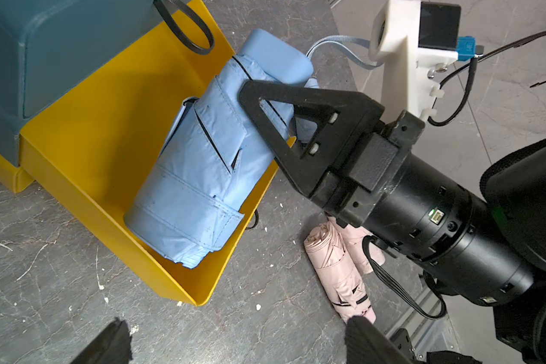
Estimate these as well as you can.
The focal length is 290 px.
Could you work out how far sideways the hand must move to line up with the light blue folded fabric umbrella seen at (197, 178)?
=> 2.7cm to the left
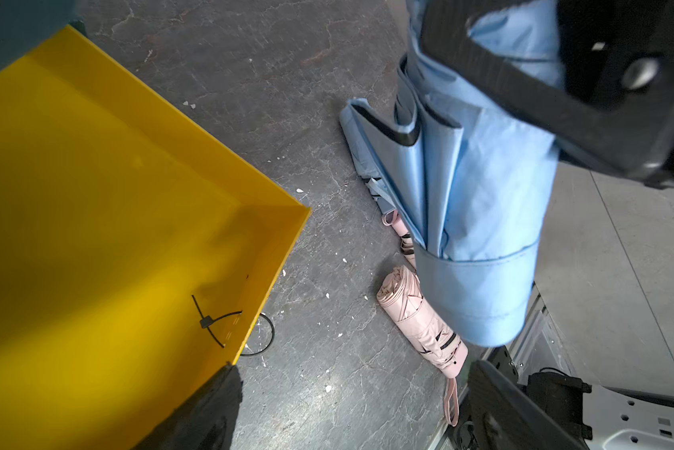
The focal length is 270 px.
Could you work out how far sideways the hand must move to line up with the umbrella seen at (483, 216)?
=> 5.0cm to the right
